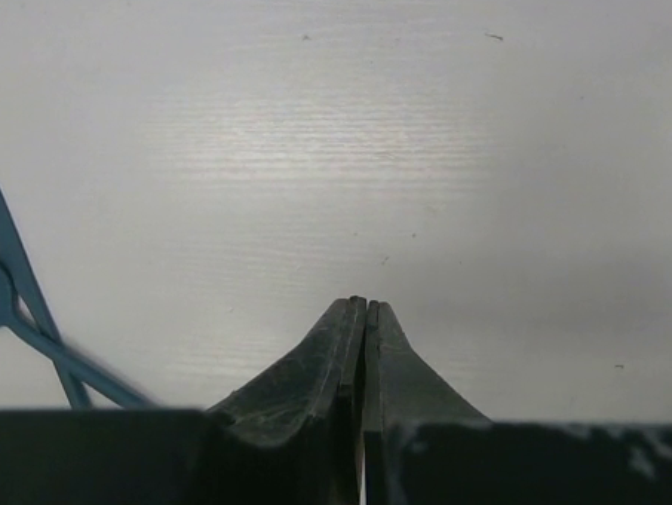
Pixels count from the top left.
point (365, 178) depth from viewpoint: 27.9 cm
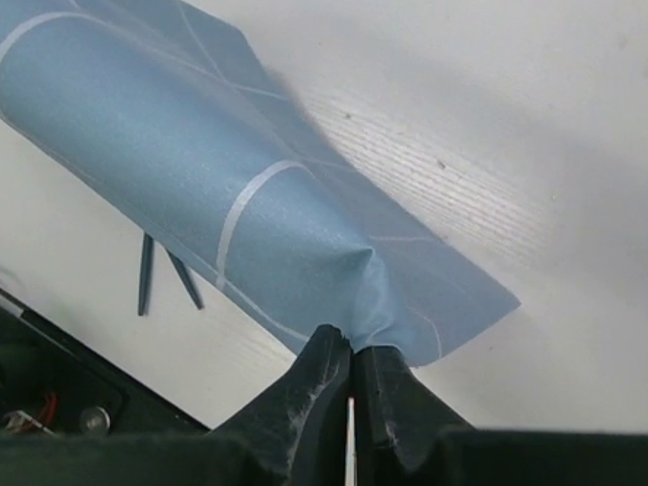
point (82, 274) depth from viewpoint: 55.4 cm
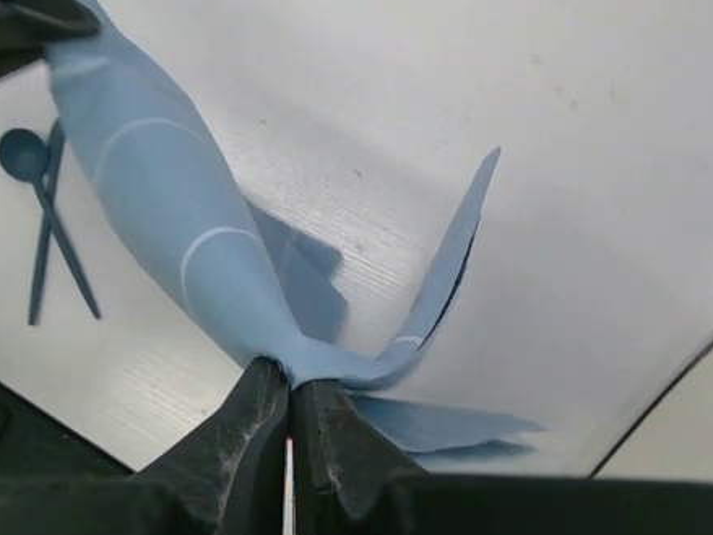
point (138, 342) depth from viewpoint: 51.2 cm
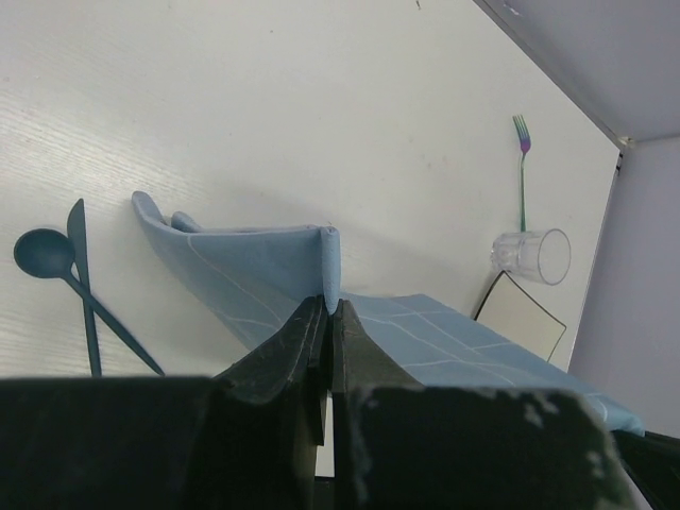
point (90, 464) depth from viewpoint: 3.1 cm
